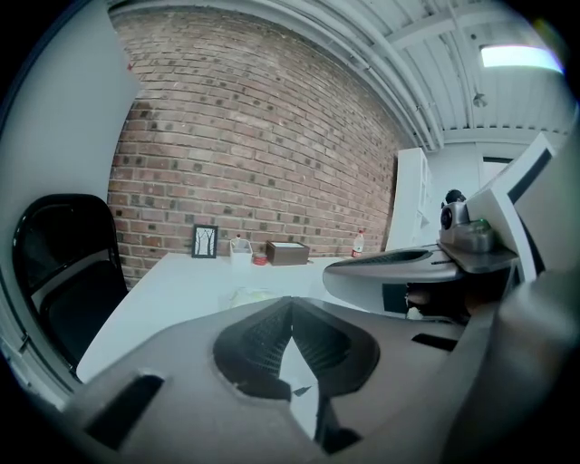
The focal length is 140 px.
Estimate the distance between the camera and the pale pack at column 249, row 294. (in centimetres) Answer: Its depth is about 28.9 centimeters.
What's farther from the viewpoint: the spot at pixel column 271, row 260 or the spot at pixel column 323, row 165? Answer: The spot at pixel column 323, row 165, it's more distant.
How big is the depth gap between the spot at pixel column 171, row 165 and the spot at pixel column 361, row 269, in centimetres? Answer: My estimate is 37.3 centimeters.
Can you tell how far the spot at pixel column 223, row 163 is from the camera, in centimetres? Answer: The spot at pixel column 223, row 163 sits about 56.7 centimeters away.
